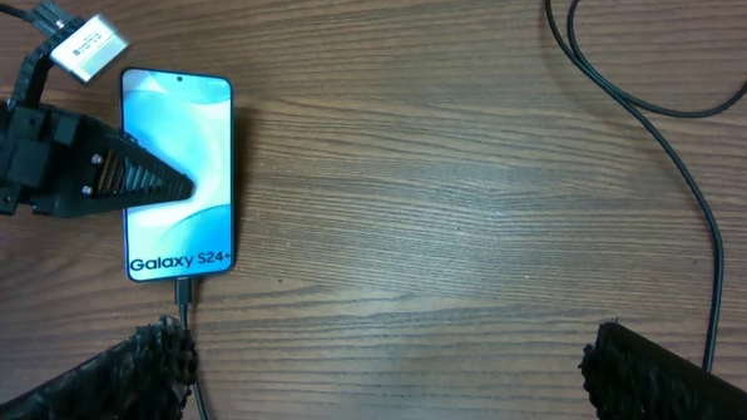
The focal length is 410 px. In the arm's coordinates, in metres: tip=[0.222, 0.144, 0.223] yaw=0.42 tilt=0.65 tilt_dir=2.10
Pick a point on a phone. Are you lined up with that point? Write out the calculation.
Phone: pixel (177, 108)
Where the gripper would land, going straight down: (421, 299)
Error right in the image ≈ -0.180 m
Error up in the image ≈ 0.137 m
Image right, in the arm's axes = (cos(yaw), sin(yaw)) = (cos(0.42), sin(0.42)) = (0.913, 0.408)
Image up, in the arm's axes = (-sin(yaw), cos(yaw)) = (-0.408, 0.913)
Move = error right × image right + error up × image up = -0.180 × (0.913, 0.408) + 0.137 × (-0.408, 0.913) = (-0.220, 0.052) m
New position = tip + move = (0.222, 0.144) + (-0.220, 0.052) = (0.002, 0.196) m
Length of the move = √((-0.220)² + 0.052²) = 0.226 m
Lined up (within 0.02 m)? 0.226 ≥ 0.02, so no
